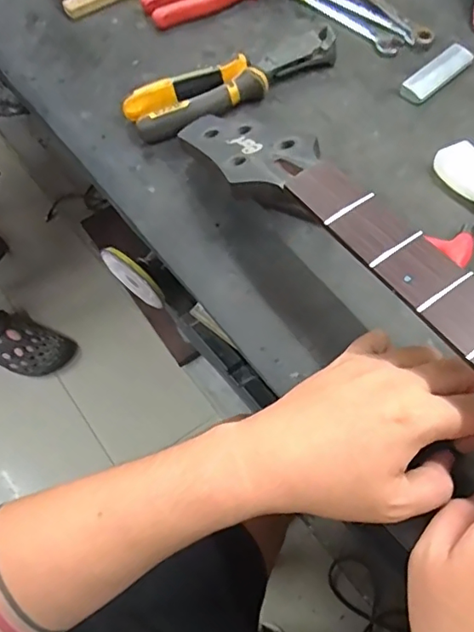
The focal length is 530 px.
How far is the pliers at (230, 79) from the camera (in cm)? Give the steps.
Edges: (125, 117), (335, 39)
Physical size across the view ≈ 21.3 cm
Apparent size = √((335 − 125)² + (117 − 39)²) = 224 px
Distance from the camera = focal length × physical size / apparent size = 530 × 21.3 / 224 = 50.4 cm
